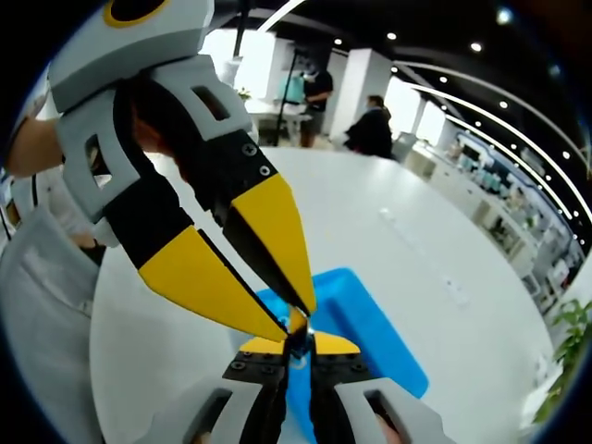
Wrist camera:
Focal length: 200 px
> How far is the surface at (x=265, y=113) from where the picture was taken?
About 1.634m
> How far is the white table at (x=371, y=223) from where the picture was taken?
About 0.413m
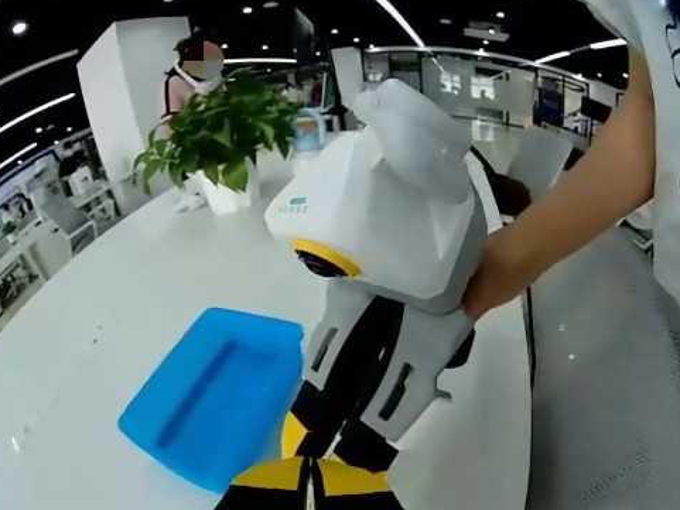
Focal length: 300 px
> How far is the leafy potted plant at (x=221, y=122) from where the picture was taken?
About 0.533m
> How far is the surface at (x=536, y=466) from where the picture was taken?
About 0.169m
